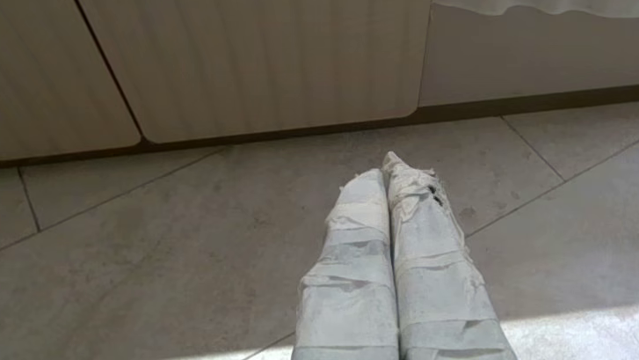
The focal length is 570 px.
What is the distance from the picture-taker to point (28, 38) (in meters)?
0.709

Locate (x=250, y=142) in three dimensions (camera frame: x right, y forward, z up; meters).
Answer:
(-0.111, 0.944, 0.060)

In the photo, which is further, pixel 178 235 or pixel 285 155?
pixel 285 155

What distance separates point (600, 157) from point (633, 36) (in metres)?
0.184

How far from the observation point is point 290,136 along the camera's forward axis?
94.4 centimetres

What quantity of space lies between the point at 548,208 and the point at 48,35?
713mm

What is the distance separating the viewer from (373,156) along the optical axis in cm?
92.1

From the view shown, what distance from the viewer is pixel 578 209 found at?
827 millimetres

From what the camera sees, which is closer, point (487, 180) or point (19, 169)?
point (487, 180)

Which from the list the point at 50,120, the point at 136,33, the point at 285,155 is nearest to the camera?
the point at 136,33

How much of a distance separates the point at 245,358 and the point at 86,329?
0.226 meters

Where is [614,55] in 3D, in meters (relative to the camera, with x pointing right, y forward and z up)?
(0.442, 0.842, 0.186)

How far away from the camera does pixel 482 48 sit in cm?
80.9

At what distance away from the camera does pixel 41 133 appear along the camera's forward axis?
0.858 metres

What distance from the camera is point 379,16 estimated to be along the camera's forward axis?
72.8 cm

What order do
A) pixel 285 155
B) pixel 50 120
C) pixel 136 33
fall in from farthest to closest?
pixel 285 155 > pixel 50 120 > pixel 136 33

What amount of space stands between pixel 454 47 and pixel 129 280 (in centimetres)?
56.4

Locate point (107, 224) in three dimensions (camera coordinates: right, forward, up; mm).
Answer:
(-319, 868, -69)

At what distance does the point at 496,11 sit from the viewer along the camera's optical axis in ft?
2.404

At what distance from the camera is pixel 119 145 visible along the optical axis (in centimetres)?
89.1

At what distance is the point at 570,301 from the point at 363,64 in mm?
427

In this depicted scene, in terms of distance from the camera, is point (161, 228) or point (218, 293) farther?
point (161, 228)

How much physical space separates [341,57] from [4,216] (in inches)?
22.46
